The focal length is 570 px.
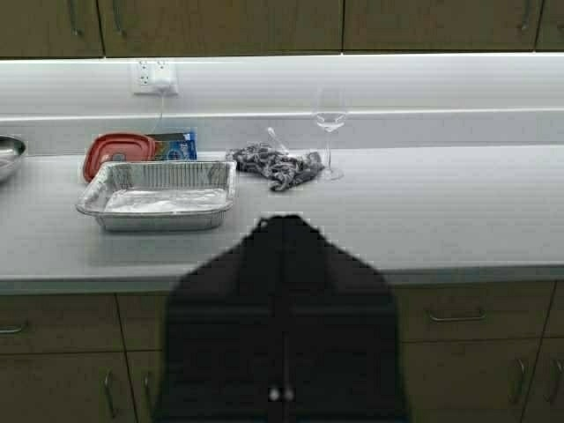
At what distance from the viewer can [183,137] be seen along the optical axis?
4.121ft

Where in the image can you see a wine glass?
(330,129)

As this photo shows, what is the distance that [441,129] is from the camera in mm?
1360

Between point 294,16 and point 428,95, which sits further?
point 428,95

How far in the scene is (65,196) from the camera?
1.113m

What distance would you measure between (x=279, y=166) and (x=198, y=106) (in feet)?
0.912

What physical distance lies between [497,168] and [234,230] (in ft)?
2.039

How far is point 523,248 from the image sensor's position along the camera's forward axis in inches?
37.02

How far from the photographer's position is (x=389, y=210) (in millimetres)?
1066

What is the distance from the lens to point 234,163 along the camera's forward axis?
112.7cm

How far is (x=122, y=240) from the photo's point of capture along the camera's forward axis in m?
0.954

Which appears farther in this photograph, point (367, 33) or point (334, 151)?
point (334, 151)

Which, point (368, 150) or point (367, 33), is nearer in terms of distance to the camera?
point (367, 33)

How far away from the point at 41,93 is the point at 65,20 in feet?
1.296

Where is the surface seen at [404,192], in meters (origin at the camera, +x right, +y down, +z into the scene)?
(0.197, -0.011, 1.139)

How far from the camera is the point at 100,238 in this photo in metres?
0.961

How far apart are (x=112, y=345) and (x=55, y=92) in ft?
2.080

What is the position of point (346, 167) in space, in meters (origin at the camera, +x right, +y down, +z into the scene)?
(0.088, -0.067, 1.254)
